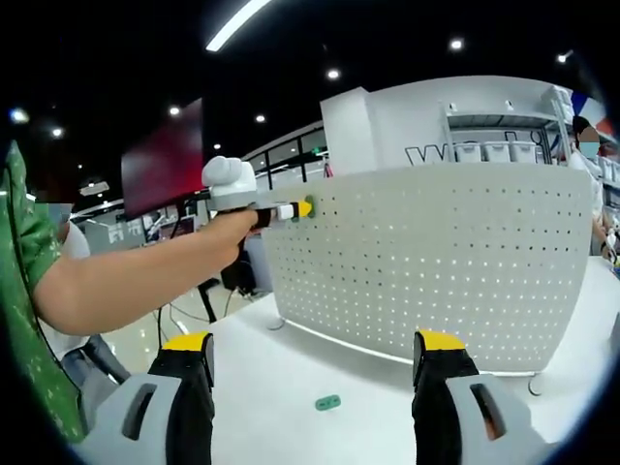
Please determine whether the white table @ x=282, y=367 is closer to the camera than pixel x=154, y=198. Yes
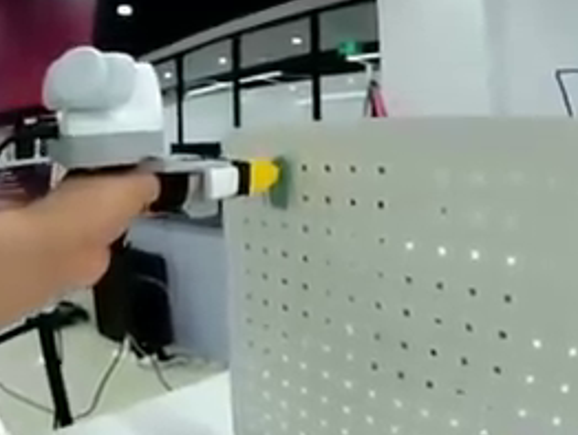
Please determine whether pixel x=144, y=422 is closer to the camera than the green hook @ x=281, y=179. No
